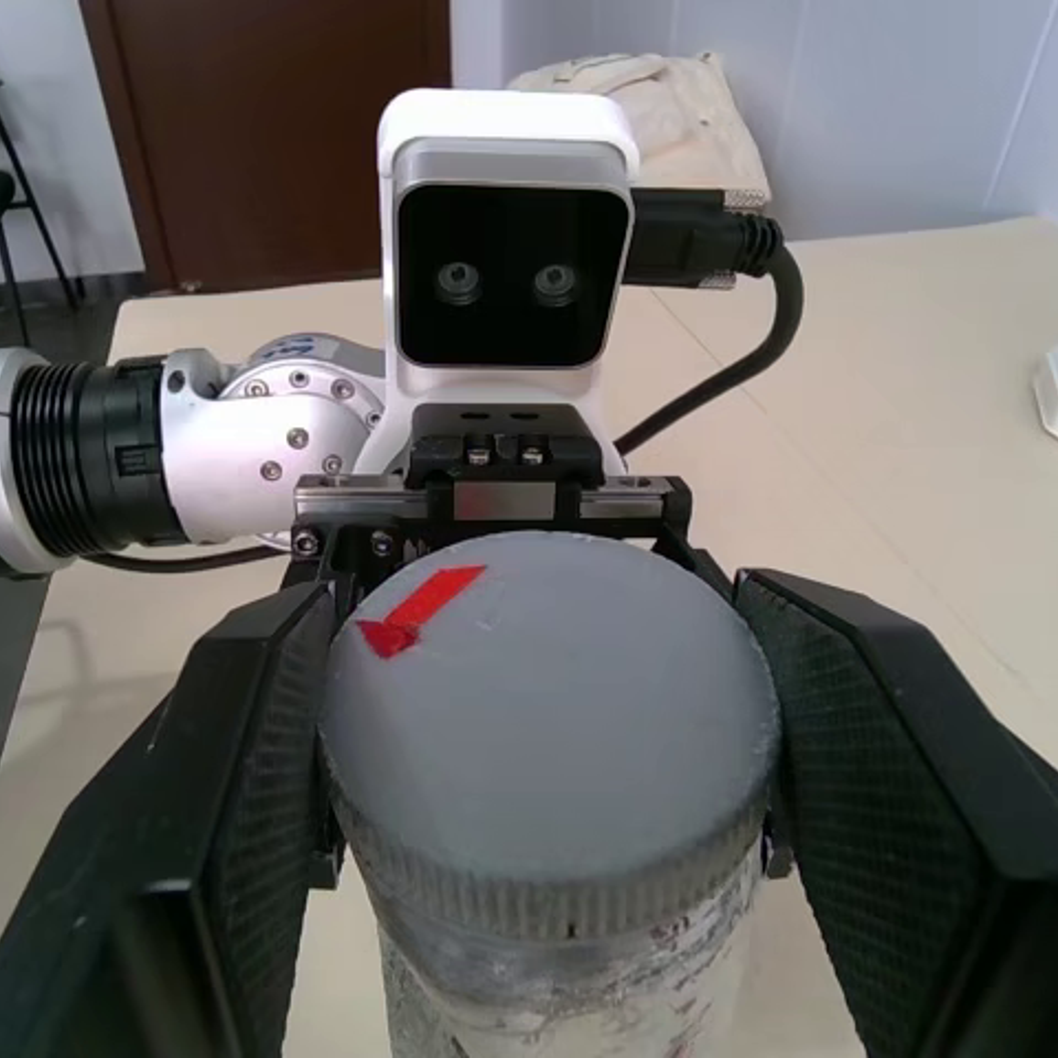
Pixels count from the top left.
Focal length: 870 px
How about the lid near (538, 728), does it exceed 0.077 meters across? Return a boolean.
false
